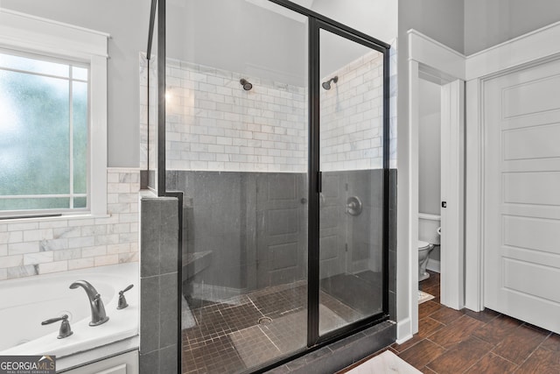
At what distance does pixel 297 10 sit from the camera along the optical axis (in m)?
1.65

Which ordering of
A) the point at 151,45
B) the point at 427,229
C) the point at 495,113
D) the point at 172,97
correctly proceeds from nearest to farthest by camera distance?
the point at 172,97, the point at 151,45, the point at 495,113, the point at 427,229

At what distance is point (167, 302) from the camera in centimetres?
115

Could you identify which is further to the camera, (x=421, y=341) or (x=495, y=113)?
(x=495, y=113)

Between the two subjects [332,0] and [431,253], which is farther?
[431,253]

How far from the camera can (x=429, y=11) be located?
2.14 metres

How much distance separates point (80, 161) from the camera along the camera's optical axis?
2.08 m

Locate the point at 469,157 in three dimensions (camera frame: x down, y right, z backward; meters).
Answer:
(-0.28, 1.79, -2.39)

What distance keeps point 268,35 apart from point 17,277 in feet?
8.72

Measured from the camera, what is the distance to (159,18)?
1.29 m

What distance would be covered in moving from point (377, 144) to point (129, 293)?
2.05 metres

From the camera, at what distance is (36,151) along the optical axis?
1.94 meters

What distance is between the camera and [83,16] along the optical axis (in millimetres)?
1963

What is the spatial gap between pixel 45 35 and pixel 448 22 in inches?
131

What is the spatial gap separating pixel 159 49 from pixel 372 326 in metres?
2.26

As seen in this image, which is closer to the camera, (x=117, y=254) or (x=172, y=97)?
(x=172, y=97)

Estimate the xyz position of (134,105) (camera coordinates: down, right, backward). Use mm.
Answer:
(-691, -1238, -2146)

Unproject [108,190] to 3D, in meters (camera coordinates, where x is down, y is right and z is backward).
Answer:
(0.03, -1.40, -2.06)

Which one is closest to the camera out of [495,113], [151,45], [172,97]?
[172,97]

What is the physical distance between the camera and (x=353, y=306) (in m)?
1.94

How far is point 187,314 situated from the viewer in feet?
4.39

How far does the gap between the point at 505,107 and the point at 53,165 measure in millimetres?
3825

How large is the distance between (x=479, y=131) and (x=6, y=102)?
388 centimetres
